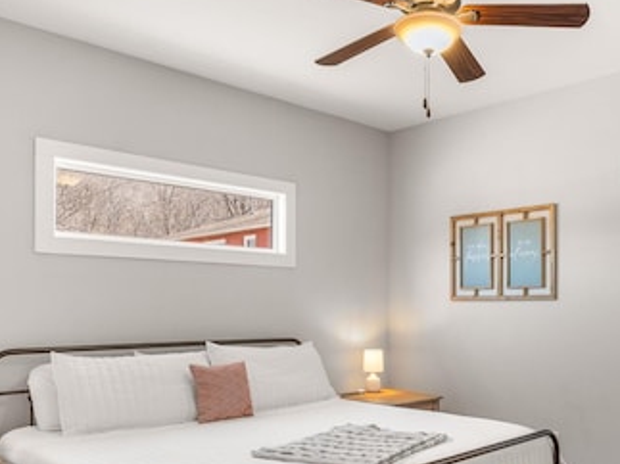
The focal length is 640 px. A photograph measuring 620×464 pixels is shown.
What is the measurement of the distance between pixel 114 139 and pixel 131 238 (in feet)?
2.00

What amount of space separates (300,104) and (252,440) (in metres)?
2.84

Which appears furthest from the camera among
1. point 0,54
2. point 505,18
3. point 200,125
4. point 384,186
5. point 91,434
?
point 384,186

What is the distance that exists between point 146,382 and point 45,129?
1553 mm

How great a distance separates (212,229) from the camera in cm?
470

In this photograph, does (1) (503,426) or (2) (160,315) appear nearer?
(1) (503,426)

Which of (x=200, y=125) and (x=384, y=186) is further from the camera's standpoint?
(x=384, y=186)

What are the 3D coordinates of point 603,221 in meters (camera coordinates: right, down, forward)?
(1.97, -0.08, 4.04)

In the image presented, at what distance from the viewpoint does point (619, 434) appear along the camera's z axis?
378cm

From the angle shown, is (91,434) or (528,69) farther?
(528,69)

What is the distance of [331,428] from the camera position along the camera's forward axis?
10.7 feet

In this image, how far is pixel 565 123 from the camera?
14.2 ft

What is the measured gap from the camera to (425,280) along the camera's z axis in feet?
17.3

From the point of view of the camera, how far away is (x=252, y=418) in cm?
368

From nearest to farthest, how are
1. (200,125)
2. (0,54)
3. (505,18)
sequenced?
(505,18), (0,54), (200,125)

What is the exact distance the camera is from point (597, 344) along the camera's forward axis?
13.0 ft

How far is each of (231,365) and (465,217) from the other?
222 centimetres

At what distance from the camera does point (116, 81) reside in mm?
4285

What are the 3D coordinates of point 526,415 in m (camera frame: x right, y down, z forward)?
(1.59, 1.35, 4.36)

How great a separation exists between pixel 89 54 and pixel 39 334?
1.67 meters

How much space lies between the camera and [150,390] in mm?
3577

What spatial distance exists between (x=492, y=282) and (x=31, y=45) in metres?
3.27

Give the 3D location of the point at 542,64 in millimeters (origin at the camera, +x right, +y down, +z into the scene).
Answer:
(1481, -1065, 3994)
